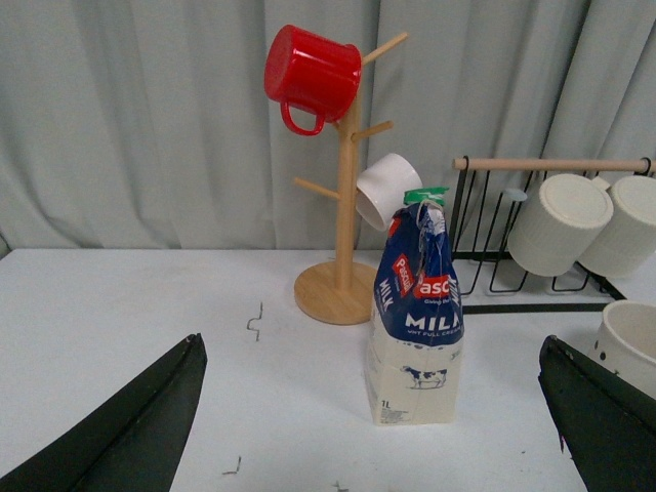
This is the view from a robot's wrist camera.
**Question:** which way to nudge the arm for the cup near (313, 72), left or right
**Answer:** Left

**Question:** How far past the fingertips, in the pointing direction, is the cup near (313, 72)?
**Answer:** 12.3 inches

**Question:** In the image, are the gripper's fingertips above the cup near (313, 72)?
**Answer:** No

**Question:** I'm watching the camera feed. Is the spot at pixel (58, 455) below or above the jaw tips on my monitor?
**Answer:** Below

